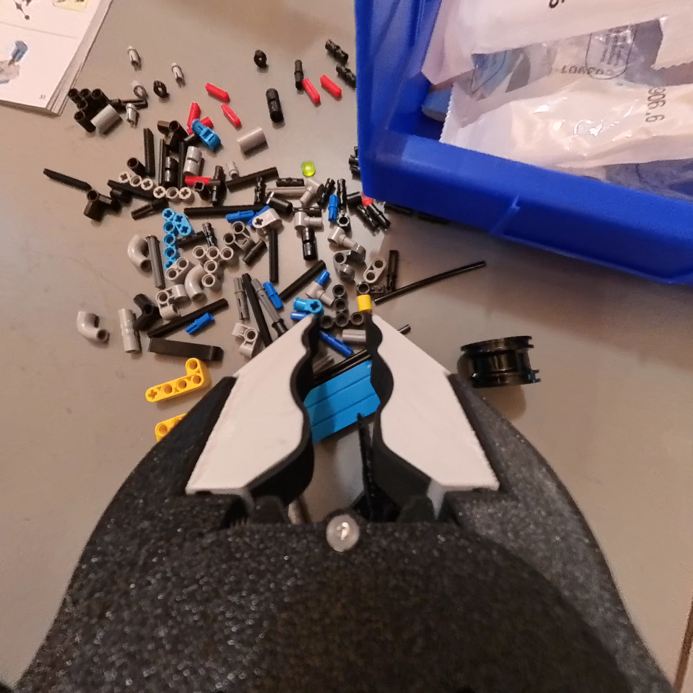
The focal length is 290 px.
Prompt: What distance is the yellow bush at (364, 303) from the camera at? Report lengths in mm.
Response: 151 mm.

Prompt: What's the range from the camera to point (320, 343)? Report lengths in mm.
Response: 157 mm.

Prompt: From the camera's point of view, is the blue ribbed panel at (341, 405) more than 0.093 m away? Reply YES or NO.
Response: YES.

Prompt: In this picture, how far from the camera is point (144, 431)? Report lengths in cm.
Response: 16 cm.

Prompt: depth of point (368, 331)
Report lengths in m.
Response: 0.13 m.

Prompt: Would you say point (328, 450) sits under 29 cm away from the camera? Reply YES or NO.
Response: YES.

